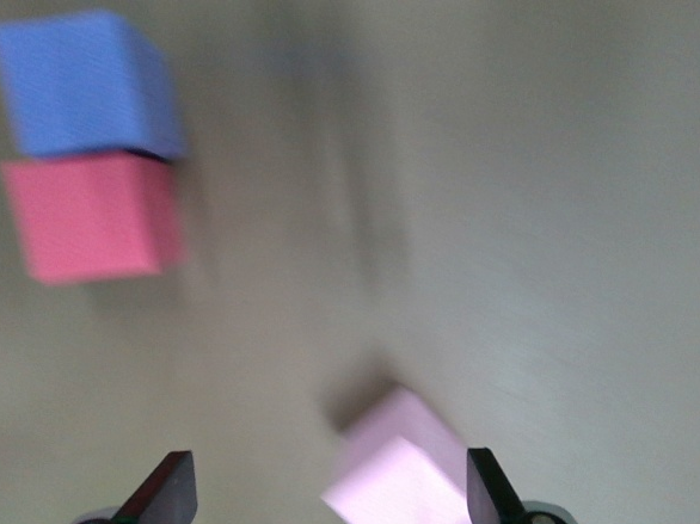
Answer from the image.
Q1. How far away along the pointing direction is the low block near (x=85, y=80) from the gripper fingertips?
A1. Approx. 6.9 cm

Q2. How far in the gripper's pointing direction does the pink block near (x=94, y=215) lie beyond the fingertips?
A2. Approx. 7.5 cm

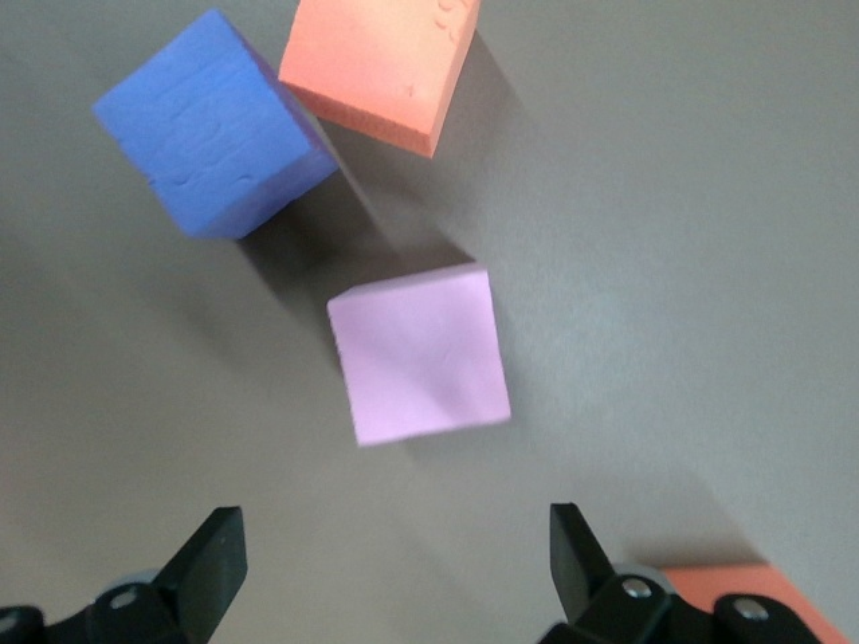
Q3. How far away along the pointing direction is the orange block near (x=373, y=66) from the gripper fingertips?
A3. Approx. 3.9 cm

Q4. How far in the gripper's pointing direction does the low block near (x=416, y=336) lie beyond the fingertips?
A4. Approx. 4.4 cm

